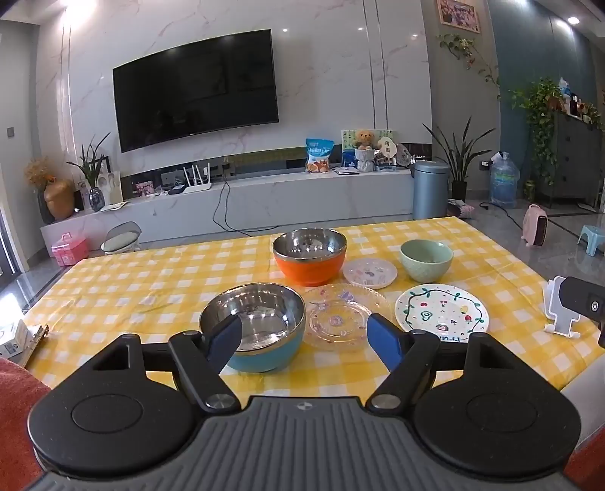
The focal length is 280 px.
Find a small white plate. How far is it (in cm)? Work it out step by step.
Location: (370, 273)
Edge pixels: (343, 273), (397, 273)
Size in pixels = 397 - 343 = 54 px
Physical size ≈ 9.4 cm
Depth = focal length × physical size / size in pixels = 280 × 9.4 / 54 = 48.7 cm
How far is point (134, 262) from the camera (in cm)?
61.7
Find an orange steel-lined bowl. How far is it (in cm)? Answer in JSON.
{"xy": [299, 249], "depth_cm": 49.8}
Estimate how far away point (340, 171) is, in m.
1.805
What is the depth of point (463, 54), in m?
1.574
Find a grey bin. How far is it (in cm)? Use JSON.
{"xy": [429, 174], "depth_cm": 156.0}
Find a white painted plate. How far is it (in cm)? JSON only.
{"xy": [446, 311], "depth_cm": 36.9}
